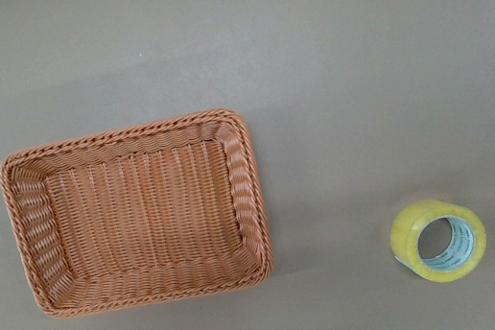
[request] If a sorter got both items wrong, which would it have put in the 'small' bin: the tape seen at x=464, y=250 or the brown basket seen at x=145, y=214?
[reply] The brown basket.
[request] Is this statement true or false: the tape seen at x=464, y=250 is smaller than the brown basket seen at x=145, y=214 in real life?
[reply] True.
